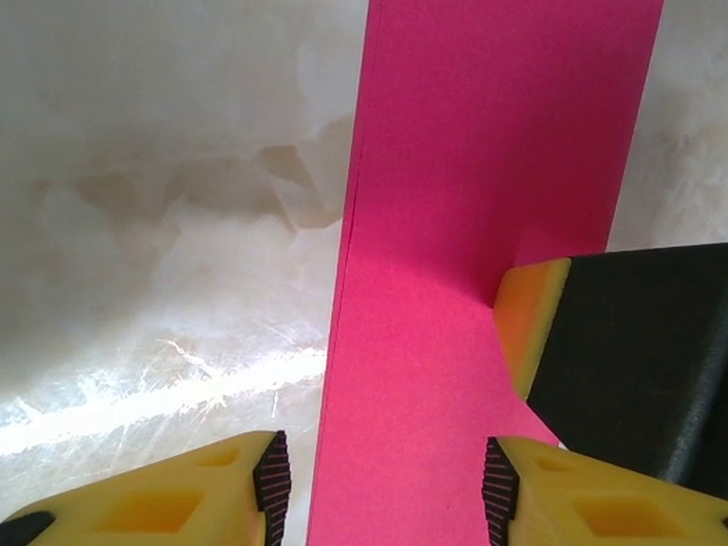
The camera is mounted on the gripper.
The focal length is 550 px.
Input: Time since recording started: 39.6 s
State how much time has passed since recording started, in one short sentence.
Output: 39.6 s have passed since recording started.
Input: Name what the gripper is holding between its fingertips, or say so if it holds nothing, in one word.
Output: Nothing
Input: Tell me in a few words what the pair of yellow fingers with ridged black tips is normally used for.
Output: gripping and picking up objects
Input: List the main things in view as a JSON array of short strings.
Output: ["pink strip", "black and yellow block-like object", "yellow gripper fingers with black tips", "shiny pale surface"]
Input: Is the sheet at 488,173 less than 300 millimetres from the camera?
Output: yes
